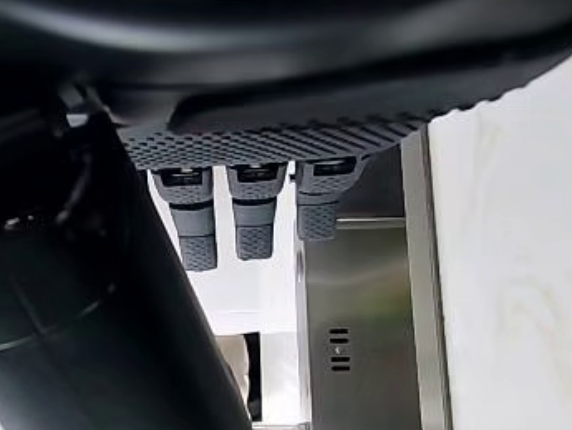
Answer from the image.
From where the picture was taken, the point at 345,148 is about 91 mm away.
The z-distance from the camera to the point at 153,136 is 77 mm.
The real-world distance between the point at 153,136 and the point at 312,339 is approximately 449 mm.
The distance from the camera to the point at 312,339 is 503 mm.
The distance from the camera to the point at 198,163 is 94 mm.
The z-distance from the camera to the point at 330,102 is 64 mm.
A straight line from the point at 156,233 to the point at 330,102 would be 26 mm long.
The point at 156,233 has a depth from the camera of 62 mm.
